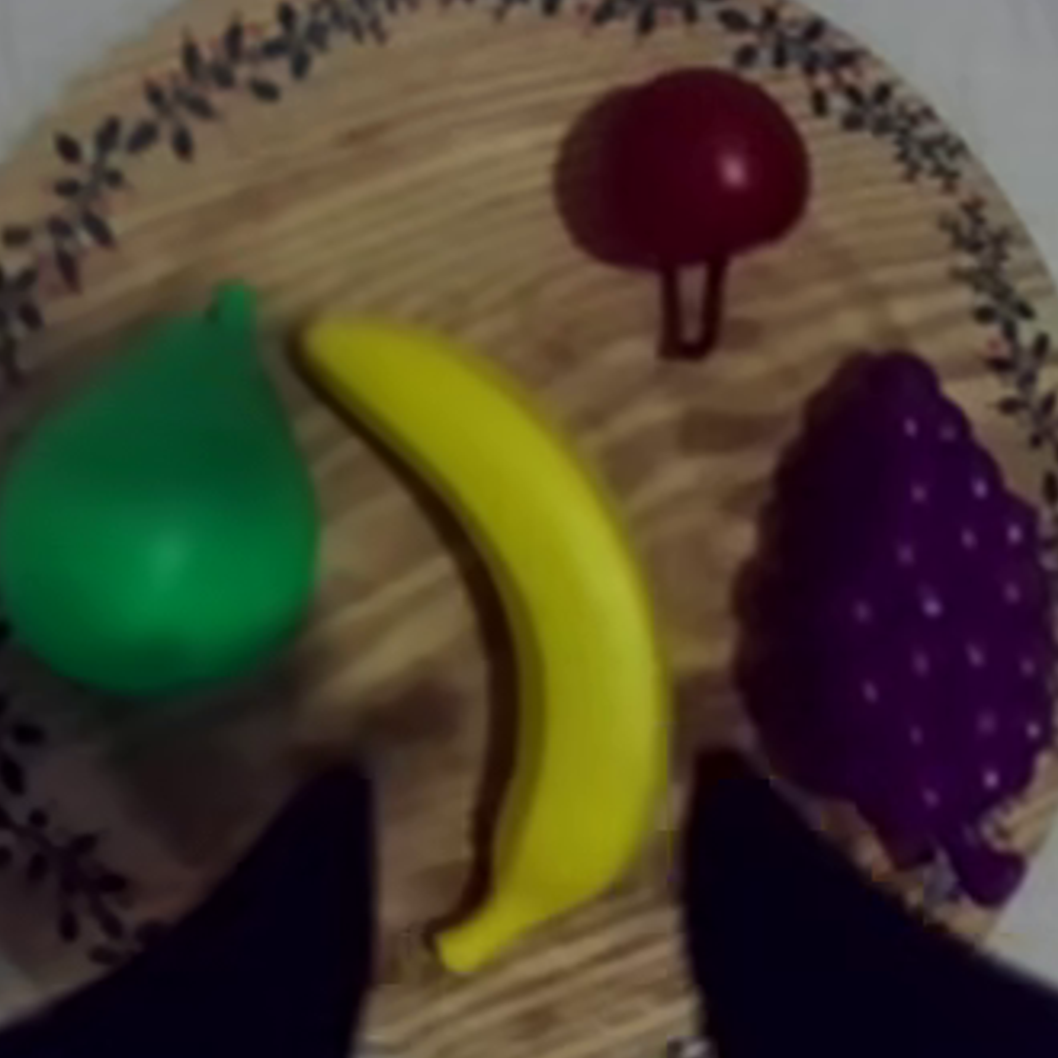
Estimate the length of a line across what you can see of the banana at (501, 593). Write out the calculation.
Actual size ~ 13.1 cm
Endpoints: (444, 339), (572, 905)
Size in the image = sqrt((572 - 444)**2 + (905 - 339)**2) = 580 px
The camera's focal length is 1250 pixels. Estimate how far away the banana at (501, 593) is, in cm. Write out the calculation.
Distance from the camera = focal length * actual size / size in the image = 1250 * 13.1 / 580 = 28.2 cm
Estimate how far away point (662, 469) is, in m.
0.310
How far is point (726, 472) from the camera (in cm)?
31.2
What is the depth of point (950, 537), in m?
0.278
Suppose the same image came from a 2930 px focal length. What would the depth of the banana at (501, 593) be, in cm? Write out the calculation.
Distance from the camera = focal length * actual size / size in the image = 2930 * 13.1 / 580 = 66.2 cm
